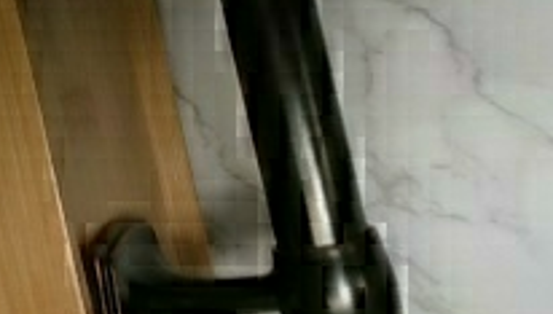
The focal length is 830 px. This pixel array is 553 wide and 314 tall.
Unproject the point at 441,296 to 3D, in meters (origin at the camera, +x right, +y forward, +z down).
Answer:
(0.053, 0.280, 0.045)

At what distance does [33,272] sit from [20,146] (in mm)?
24

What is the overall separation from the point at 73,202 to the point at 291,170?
5.1 cm

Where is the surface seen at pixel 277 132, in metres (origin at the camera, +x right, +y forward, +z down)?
(0.000, 0.188, -0.005)

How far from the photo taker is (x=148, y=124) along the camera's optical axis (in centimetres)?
24.2

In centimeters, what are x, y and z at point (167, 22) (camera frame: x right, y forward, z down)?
(-3.7, 27.8, -4.6)

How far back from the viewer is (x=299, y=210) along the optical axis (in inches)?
7.42

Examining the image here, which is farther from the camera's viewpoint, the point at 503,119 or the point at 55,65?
the point at 503,119

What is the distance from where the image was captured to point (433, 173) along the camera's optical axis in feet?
0.91

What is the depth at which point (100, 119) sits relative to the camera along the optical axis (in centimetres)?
20.4

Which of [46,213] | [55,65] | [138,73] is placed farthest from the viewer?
[138,73]

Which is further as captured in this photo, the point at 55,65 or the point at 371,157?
the point at 371,157

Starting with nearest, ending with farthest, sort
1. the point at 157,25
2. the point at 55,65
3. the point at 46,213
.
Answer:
the point at 46,213
the point at 55,65
the point at 157,25

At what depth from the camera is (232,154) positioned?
28.2 cm

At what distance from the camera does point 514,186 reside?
0.900 feet

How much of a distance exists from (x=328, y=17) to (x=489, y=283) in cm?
10.0

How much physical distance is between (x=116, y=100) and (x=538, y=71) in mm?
135

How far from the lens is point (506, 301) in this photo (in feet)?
0.91

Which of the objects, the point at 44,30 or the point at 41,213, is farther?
the point at 44,30

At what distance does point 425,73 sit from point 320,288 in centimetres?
10.9

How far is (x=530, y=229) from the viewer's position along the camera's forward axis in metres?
0.28

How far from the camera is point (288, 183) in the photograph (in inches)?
7.42

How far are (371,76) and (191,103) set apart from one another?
6.1cm
